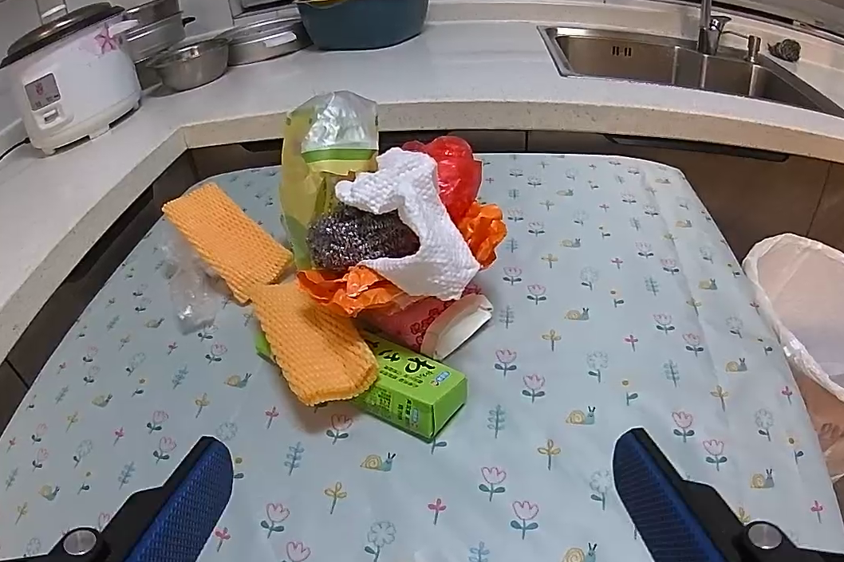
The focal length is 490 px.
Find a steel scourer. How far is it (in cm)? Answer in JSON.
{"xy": [356, 240], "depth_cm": 31.6}
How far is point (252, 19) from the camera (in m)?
1.059
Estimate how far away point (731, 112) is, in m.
0.547
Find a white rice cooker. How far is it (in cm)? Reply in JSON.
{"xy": [70, 84], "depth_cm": 60.3}
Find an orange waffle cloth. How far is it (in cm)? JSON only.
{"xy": [273, 304], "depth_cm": 36.2}
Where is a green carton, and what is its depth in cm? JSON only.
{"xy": [417, 388], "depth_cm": 30.4}
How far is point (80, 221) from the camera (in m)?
0.461
